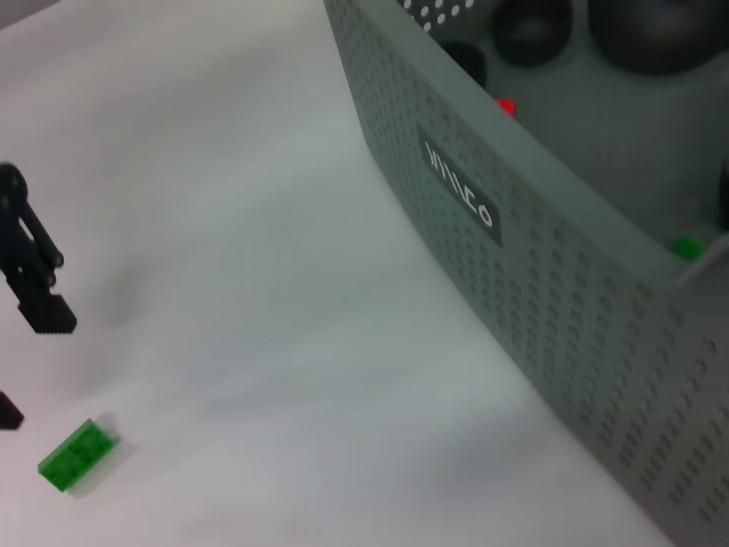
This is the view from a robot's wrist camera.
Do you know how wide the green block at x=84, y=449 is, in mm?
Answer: My estimate is 17 millimetres.
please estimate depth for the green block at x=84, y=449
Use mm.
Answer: The camera is 320 millimetres from the green block at x=84, y=449.
